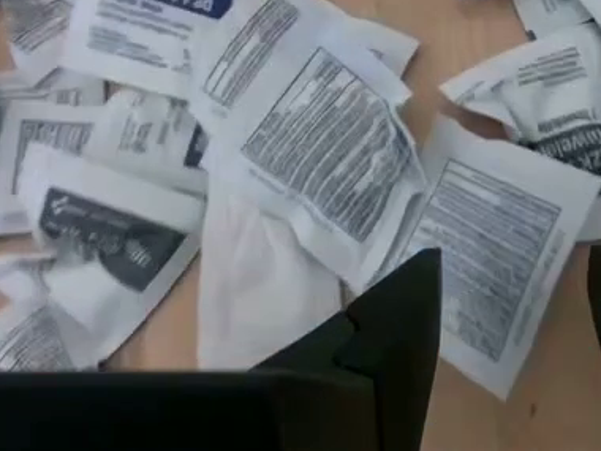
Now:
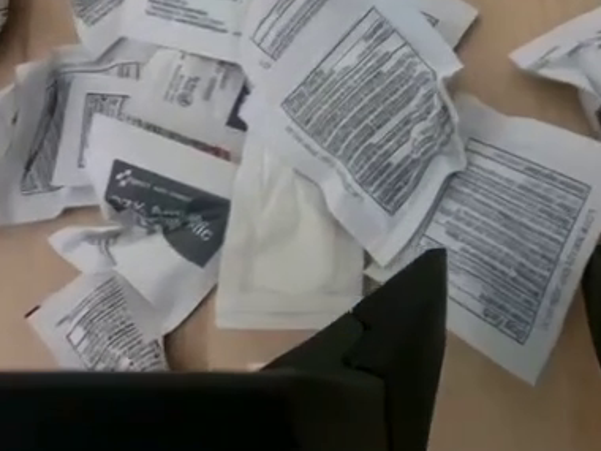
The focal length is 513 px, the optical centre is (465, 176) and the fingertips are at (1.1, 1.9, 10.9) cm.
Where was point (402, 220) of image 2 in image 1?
[372, 248]
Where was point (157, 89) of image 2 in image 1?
[110, 138]
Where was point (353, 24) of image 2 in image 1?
[303, 65]
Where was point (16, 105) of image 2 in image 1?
out of view
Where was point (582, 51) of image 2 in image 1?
[504, 87]
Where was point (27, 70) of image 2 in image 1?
out of view
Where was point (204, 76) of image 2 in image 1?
[157, 121]
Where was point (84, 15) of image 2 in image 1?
[22, 41]
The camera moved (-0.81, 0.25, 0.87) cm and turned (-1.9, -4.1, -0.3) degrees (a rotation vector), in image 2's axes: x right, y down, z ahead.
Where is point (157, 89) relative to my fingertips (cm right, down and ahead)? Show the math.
Same point in image 1: (110, 138)
Lens distortion: too large to triangulate
Estimated depth ≈ 14.3 cm
Right of the camera = (x - centre x) × depth / focal length = (157 - 465) × 14.3 / 513 = -8.6 cm
Down from the camera = (y - centre y) × depth / focal length = (89 - 176) × 14.3 / 513 = -2.4 cm
Offset = (right, down, depth) - fingertips = (-8.6, -2.4, 14.3) - (1.1, 1.9, 10.9) = (-9.7, -4.3, 3.4) cm
Would closing now pinch that exact spot? no
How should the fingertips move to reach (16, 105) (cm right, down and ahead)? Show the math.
Same point in image 1: out of view, so can't triangulate
Estimated depth ≈ 15.5 cm
Right of the camera ≈ -13.8 cm
Down from the camera ≈ -2.2 cm
Offset = (right, down, depth) - fingertips = (-13.8, -2.2, 15.5) - (1.1, 1.9, 10.9) = (-14.9, -4.1, 4.6) cm
Would closing now pinch that exact spot? no
